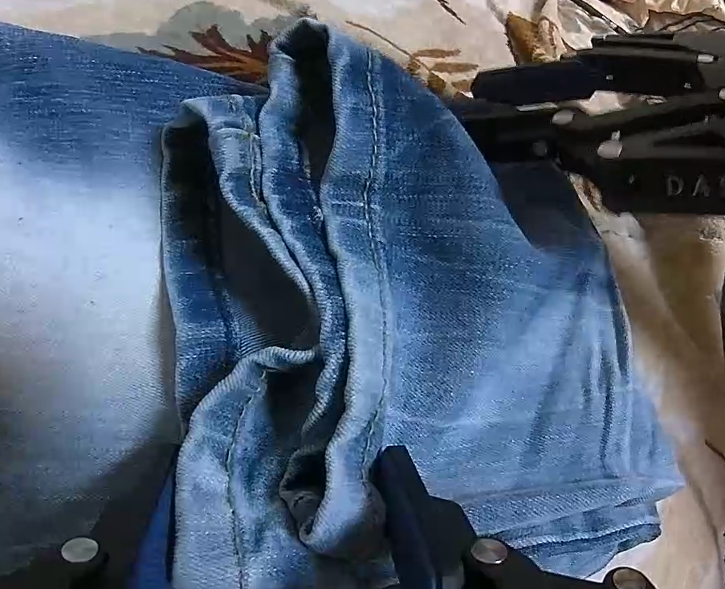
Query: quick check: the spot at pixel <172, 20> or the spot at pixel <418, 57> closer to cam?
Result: spot at pixel <172, 20>
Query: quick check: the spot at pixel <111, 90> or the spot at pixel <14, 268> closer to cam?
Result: spot at pixel <14, 268>
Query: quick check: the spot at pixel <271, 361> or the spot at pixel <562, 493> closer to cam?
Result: spot at pixel <271, 361>
